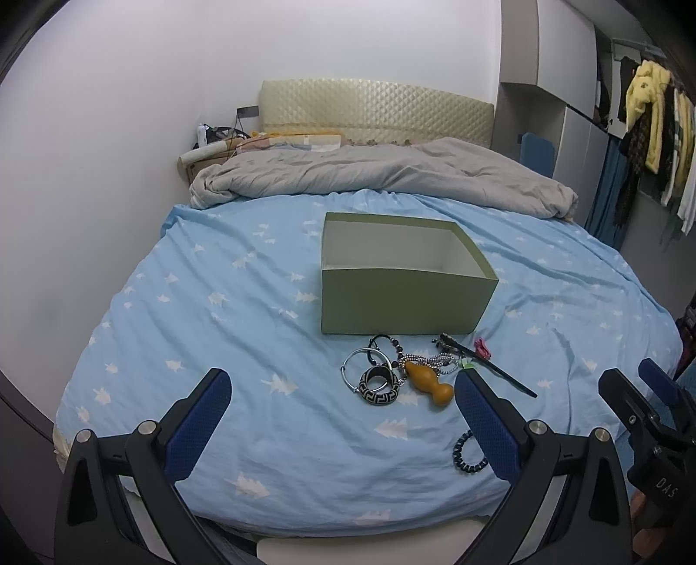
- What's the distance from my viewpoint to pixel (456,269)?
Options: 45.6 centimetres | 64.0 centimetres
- 45.6 centimetres
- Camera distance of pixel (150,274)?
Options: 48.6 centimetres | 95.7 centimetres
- 48.6 centimetres
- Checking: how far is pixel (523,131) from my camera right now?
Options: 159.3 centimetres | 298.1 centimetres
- 159.3 centimetres
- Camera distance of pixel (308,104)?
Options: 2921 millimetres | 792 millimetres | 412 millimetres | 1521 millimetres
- 1521 millimetres
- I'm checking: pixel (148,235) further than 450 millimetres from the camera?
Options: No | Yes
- Yes
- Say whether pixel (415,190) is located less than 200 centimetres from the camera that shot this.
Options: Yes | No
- Yes
